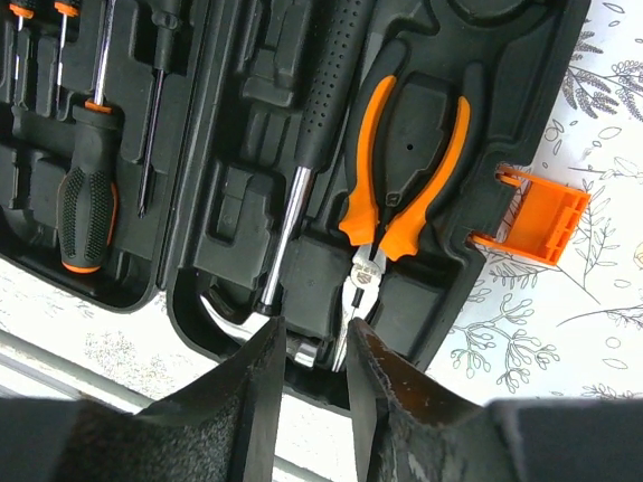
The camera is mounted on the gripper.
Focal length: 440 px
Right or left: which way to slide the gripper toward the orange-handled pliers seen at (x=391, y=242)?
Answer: right
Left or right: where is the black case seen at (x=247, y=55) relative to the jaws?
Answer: left
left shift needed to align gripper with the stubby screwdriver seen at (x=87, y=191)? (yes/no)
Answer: yes
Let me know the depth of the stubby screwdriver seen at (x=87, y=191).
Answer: roughly 24.1 centimeters
